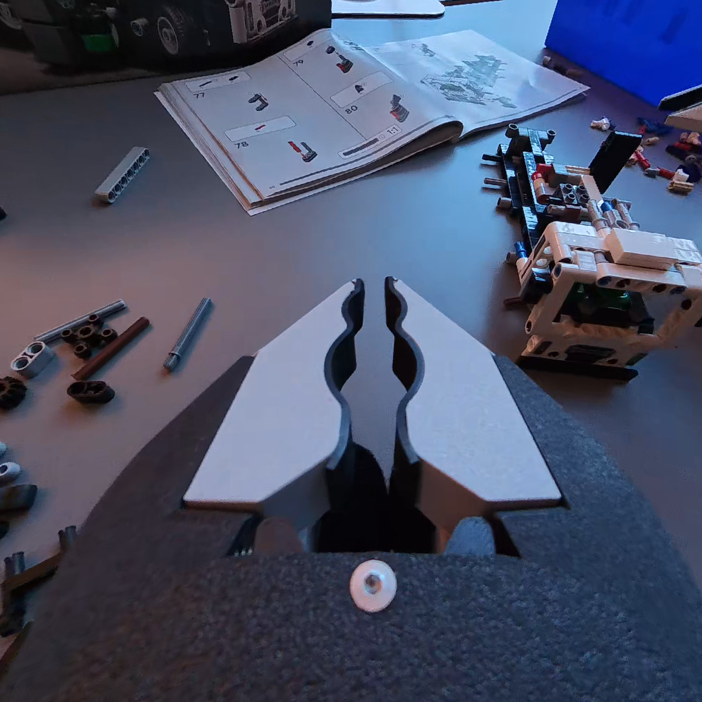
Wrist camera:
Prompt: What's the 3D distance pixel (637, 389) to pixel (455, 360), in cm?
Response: Estimated: 16.3cm.

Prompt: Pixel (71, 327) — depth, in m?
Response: 0.194m.

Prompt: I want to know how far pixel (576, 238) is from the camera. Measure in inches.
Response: 6.2in or so.

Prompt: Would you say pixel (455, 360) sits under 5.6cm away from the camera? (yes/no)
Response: no

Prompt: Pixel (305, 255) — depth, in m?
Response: It's 0.231m away.

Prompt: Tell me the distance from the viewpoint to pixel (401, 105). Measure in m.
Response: That's 0.286m.

